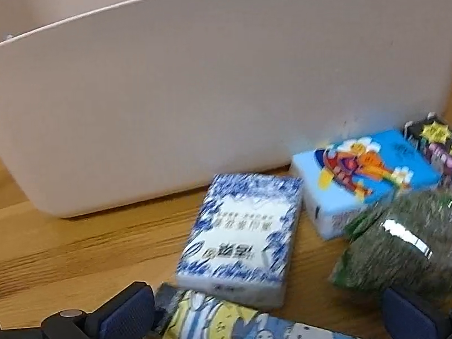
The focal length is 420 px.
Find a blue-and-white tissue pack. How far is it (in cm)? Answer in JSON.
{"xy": [240, 239], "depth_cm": 18.1}
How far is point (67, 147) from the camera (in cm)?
18.4
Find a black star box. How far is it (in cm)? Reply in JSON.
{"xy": [448, 156], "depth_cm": 20.3}
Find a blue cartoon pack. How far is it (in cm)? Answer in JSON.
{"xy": [365, 174], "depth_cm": 20.1}
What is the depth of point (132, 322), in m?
0.119
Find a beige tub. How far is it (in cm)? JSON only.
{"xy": [214, 49], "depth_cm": 16.6}
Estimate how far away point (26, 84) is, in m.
0.152
